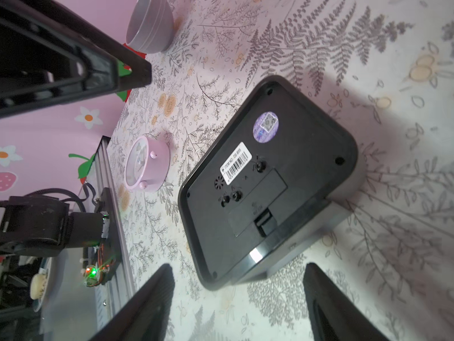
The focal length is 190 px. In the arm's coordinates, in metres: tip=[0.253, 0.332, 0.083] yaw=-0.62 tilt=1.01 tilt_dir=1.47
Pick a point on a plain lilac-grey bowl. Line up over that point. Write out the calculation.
Plain lilac-grey bowl: pixel (150, 32)
Going straight down, the gripper lands at: (298, 265)
Gap right in the image ≈ -0.220 m
Gap up in the image ≈ 0.355 m
Image right, in the arm's axes = (cos(yaw), sin(yaw)) = (cos(-0.62), sin(-0.62)) = (0.814, -0.581)
Image up, in the arm's axes = (-sin(yaw), cos(yaw)) = (0.581, 0.814)
Move = gap right × image right + gap up × image up = -0.220 × (0.814, -0.581) + 0.355 × (0.581, 0.814) = (0.027, 0.417) m
Target = tip + move = (0.253, 0.332) + (0.027, 0.417) = (0.280, 0.749) m
Distance to move = √(0.027² + 0.417²) = 0.418 m
Already lined up (within 0.02 m)? 0.418 ≥ 0.02, so no
